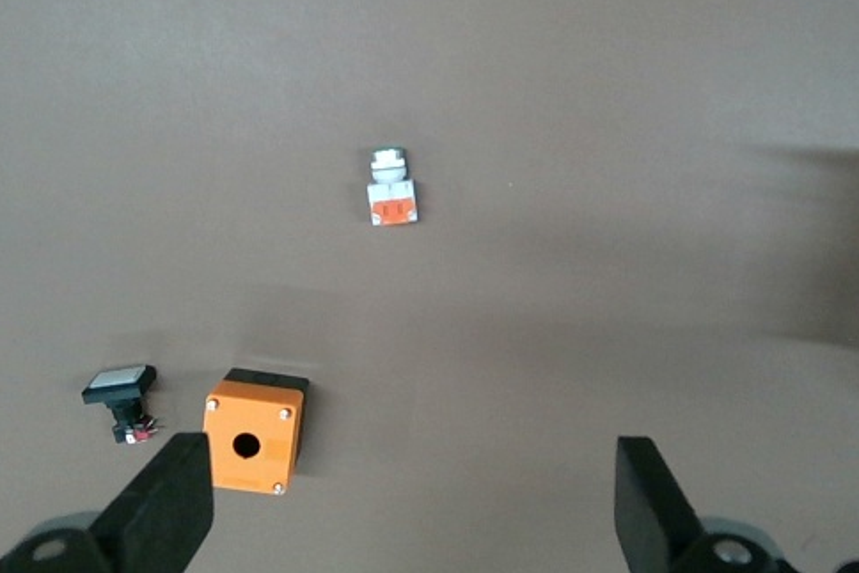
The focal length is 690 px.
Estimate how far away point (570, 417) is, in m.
0.623
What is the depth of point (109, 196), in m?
0.582
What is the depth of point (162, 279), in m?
0.593
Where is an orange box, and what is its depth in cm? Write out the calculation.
Location: (256, 410)
Edge pixels: (243, 490), (260, 373)
Size in pixels = sqrt((260 - 243)^2 + (490 - 373)^2) = 118 px
Real size ≈ 9.5 cm
Distance = focal length * real size / size in pixels = 690 * 9.5 / 118 = 55.6 cm
